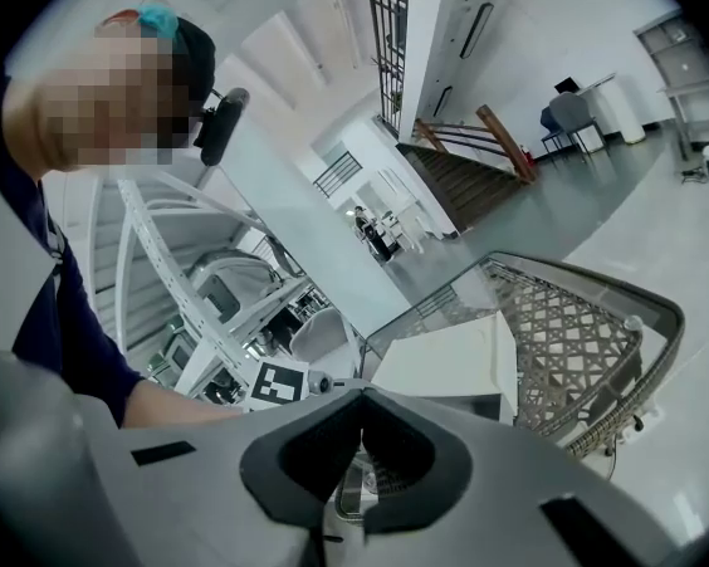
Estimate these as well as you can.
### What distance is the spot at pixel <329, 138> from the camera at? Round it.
15 ft.

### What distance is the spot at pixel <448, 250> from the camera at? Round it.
7 ft.

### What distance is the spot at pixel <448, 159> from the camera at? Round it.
10 ft.

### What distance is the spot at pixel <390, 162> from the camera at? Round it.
8 ft.

